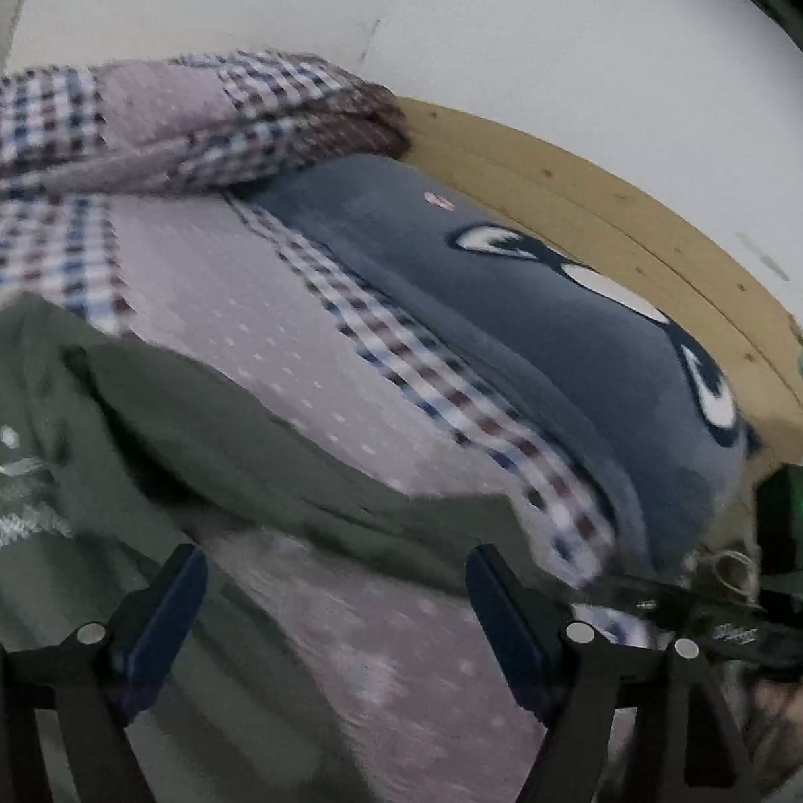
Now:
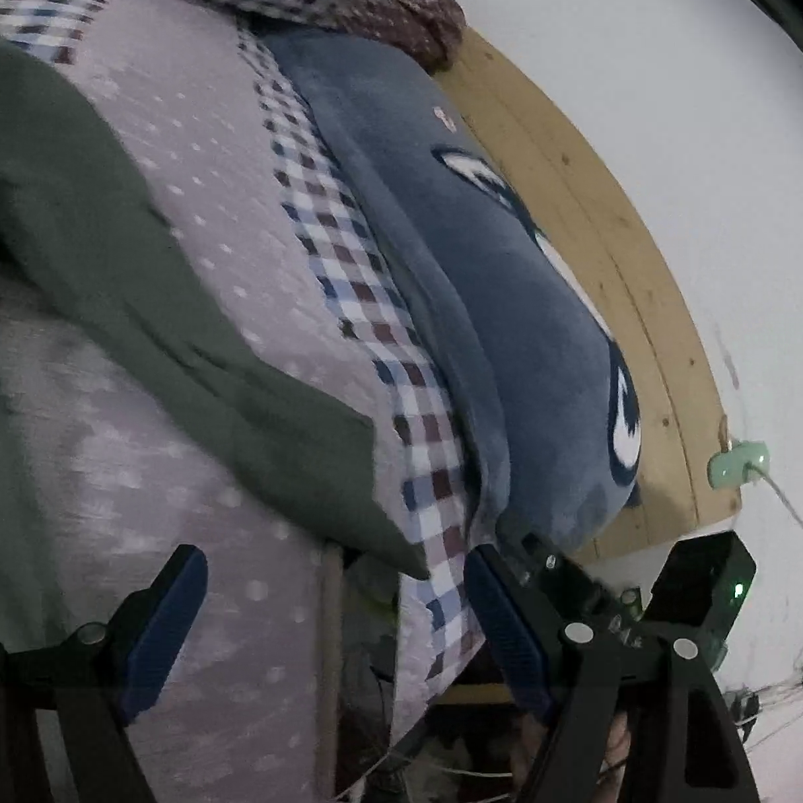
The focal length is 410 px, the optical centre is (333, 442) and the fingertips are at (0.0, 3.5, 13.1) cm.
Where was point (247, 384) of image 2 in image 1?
[408, 524]
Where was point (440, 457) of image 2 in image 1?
[576, 505]
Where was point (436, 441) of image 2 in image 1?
[567, 493]
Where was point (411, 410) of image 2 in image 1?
[537, 480]
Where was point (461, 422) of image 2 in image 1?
[582, 468]
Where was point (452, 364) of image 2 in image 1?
[553, 423]
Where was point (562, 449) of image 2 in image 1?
[664, 446]
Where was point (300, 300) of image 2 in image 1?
[414, 432]
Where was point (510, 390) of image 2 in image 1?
[603, 420]
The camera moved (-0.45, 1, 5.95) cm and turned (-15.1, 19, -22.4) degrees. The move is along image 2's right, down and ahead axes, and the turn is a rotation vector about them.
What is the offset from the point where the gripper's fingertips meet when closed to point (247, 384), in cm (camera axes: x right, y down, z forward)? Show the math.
In image 1: (408, 524)
Lens distortion: too large to triangulate
Depth ≈ 18.8 cm
Right of the camera = (x - centre x) × depth / focal length = (247 - 333) × 18.8 / 410 = -3.9 cm
Down from the camera = (y - centre y) × depth / focal length = (384 - 442) × 18.8 / 410 = -2.7 cm
From the fingertips = (right, down, depth) - fingertips = (-3.9, -2.7, 18.8) - (0.0, 3.5, 13.1) = (-3.9, -6.2, 5.7) cm
If I closed now, would that point be between the fingertips? no
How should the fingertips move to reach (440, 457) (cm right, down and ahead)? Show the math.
In image 1: (576, 505)
Lens distortion: too large to triangulate
Depth ≈ 33.5 cm
Right of the camera ≈ 9.0 cm
Down from the camera ≈ 1.3 cm
From the fingertips = (right, down, depth) - fingertips = (9.0, 1.3, 33.5) - (0.0, 3.5, 13.1) = (9.0, -2.2, 20.4) cm
If I closed now, would that point be between the fingertips? no
